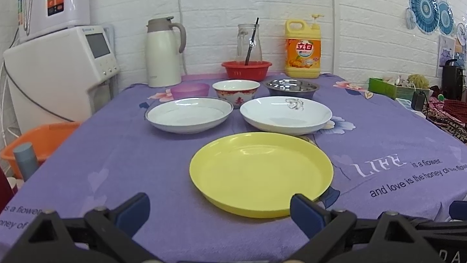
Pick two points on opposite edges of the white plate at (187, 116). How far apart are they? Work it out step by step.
Physical span ~ 16.6 cm
Edge pixels: (148, 120), (232, 111)
Span in the image = sqrt((232 - 148)**2 + (120 - 111)**2) = 84 px
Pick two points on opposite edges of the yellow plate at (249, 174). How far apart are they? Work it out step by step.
Physical span ~ 17.3 cm
Edge pixels: (190, 175), (333, 175)
Span in the image = 333 - 190 = 143 px
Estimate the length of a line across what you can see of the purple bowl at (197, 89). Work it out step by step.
Physical span ~ 9.2 cm
Edge pixels: (171, 92), (209, 88)
Span in the image = sqrt((209 - 171)**2 + (92 - 88)**2) = 38 px
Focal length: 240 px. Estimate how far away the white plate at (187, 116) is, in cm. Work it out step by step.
Distance from the camera = focal length * physical span / span in the image = 240 * 16.6 / 84 = 47.4 cm
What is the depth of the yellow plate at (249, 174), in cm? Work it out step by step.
Distance from the camera = focal length * physical span / span in the image = 240 * 17.3 / 143 = 29.0 cm
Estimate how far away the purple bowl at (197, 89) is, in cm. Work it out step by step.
Distance from the camera = focal length * physical span / span in the image = 240 * 9.2 / 38 = 58.1 cm
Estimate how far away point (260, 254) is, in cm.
19.1
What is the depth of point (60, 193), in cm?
27.1
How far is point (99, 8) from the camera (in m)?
0.805
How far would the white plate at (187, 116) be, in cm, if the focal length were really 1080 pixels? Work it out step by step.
Distance from the camera = focal length * physical span / span in the image = 1080 * 16.6 / 84 = 213.4 cm
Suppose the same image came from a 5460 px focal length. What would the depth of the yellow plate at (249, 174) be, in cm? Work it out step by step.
Distance from the camera = focal length * physical span / span in the image = 5460 * 17.3 / 143 = 660.5 cm
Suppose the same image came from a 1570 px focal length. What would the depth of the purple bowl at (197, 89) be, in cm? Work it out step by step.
Distance from the camera = focal length * physical span / span in the image = 1570 * 9.2 / 38 = 380.1 cm
